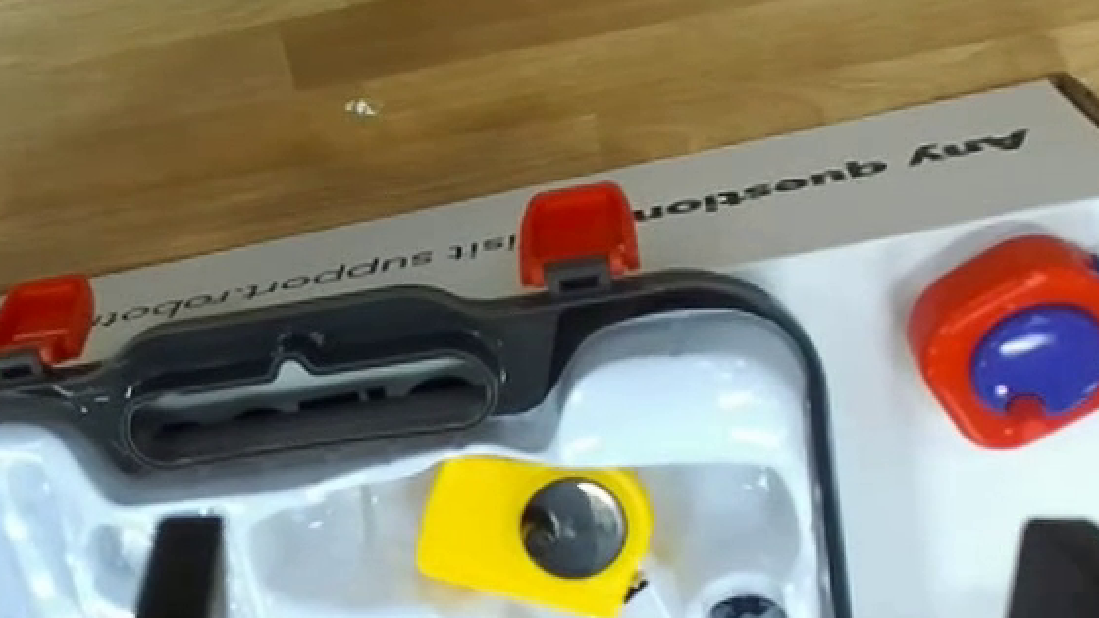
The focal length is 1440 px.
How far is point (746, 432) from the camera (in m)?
0.378
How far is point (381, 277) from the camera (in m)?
0.484
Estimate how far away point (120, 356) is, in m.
0.410
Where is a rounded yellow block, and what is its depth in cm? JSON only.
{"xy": [497, 530], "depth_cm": 41.3}
